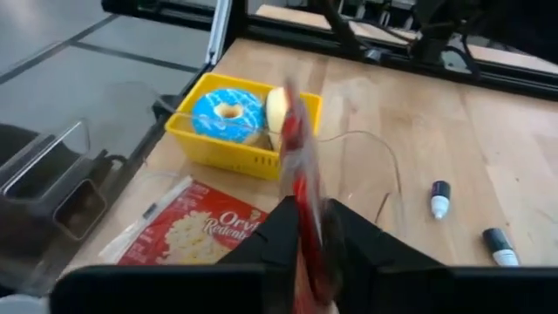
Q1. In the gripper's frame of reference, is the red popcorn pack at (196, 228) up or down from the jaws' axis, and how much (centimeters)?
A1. 8.0 cm down

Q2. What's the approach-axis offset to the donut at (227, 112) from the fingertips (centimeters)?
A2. 20.2 cm

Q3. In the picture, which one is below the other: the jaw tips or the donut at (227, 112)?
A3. the jaw tips

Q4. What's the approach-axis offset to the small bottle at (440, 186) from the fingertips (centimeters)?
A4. 19.3 cm

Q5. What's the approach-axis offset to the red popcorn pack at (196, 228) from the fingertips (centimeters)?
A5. 10.0 cm

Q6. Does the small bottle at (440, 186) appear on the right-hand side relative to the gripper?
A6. yep

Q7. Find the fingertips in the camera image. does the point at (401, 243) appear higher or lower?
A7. lower

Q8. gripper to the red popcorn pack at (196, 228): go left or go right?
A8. left

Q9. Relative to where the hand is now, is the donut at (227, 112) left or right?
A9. left

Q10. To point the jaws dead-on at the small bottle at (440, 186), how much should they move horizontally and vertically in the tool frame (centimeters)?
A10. 17.3 cm right / 8.7 cm down

